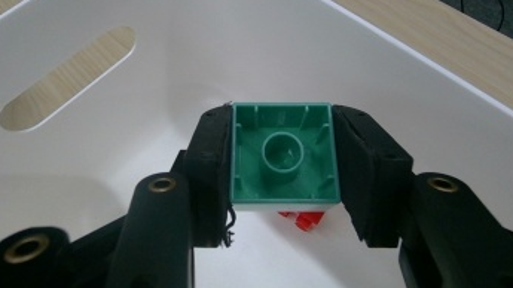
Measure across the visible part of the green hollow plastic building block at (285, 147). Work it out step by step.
Actual span: about 3.2 cm
Edge pixels: (285, 103), (285, 210)
Span in pixels = 210 - 103 = 107 px
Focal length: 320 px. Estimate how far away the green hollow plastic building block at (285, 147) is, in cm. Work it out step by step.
Depth = focal length * actual span / span in pixels = 320 * 3.2 / 107 = 9.6 cm
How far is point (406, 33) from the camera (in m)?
0.304
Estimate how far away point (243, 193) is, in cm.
9.5
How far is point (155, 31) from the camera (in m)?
0.201
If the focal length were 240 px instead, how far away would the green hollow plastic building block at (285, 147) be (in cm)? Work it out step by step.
Depth = focal length * actual span / span in pixels = 240 * 3.2 / 107 = 7.2 cm
